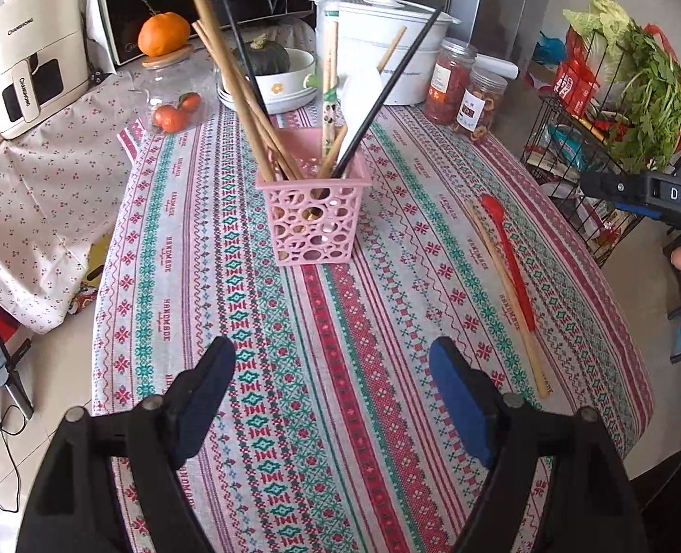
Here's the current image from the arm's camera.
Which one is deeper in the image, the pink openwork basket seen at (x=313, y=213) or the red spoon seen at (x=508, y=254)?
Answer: The red spoon
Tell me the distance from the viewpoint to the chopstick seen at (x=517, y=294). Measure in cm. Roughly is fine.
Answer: About 27 centimetres
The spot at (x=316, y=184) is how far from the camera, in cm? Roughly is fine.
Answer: About 18 centimetres
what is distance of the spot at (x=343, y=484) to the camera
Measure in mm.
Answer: About 173 millimetres
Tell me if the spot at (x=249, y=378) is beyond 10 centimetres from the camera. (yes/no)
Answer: Yes
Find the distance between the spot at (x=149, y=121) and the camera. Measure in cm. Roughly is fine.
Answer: About 35 centimetres
